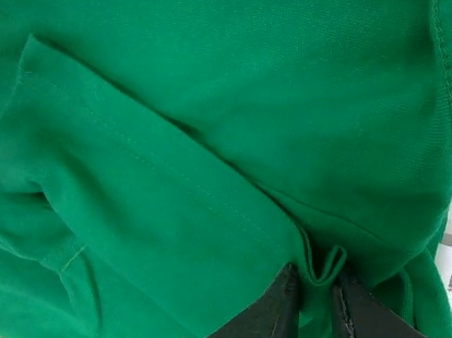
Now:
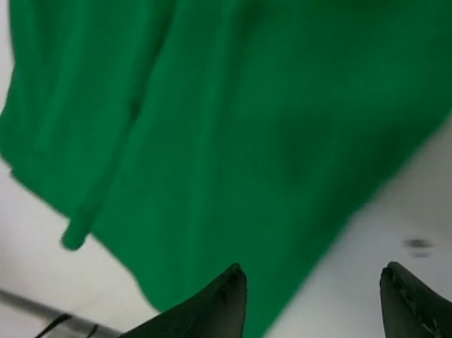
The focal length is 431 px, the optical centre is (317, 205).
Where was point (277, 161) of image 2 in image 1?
out of view
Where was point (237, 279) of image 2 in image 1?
on the gripper
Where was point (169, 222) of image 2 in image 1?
out of view
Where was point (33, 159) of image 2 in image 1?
out of view
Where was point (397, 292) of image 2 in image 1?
on the gripper
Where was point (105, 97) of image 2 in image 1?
out of view
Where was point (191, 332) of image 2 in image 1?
on the gripper
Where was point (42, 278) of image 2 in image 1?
out of view
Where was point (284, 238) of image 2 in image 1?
out of view
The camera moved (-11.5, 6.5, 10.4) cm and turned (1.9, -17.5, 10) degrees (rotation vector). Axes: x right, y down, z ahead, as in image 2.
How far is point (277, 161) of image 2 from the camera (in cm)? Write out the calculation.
Match in image 1: out of view, so can't triangulate
Estimated depth ≈ 18.6 cm
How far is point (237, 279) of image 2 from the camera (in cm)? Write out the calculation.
Match in image 1: it moves with the camera, so can't triangulate
Estimated depth ≈ 12.7 cm
